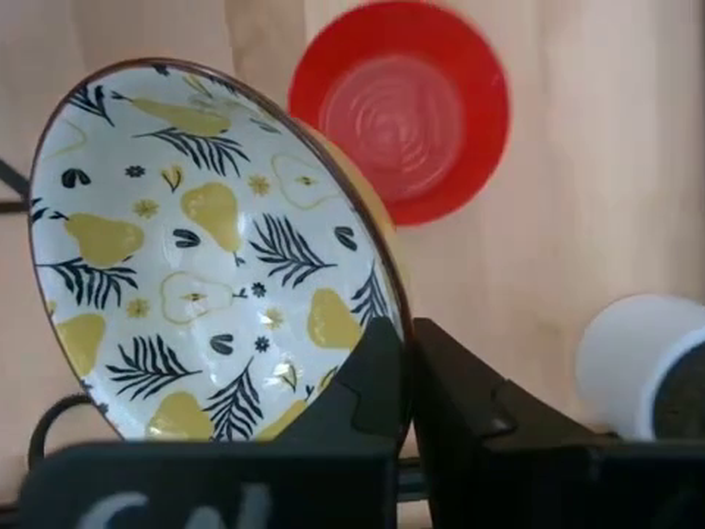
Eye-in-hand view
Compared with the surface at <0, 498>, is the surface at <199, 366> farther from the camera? no
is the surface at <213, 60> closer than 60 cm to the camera yes
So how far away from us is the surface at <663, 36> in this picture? 30.5 cm
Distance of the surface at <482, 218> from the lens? 31.9 cm
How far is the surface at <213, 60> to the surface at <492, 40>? 17.3 cm
